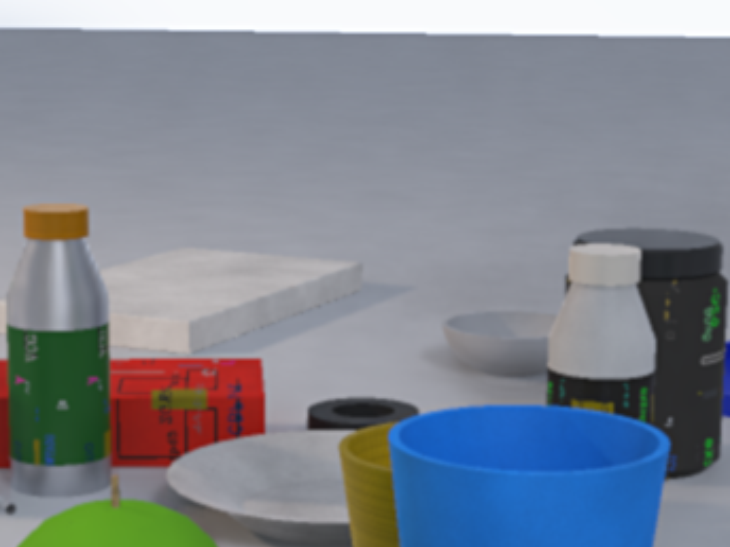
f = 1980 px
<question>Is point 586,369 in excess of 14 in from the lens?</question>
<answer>Yes.</answer>
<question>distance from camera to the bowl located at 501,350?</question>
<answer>45 in.</answer>
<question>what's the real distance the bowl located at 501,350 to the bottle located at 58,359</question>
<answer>13 in.</answer>
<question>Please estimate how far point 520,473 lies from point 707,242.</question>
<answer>16 in.</answer>
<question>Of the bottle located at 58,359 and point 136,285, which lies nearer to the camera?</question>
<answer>The bottle located at 58,359.</answer>
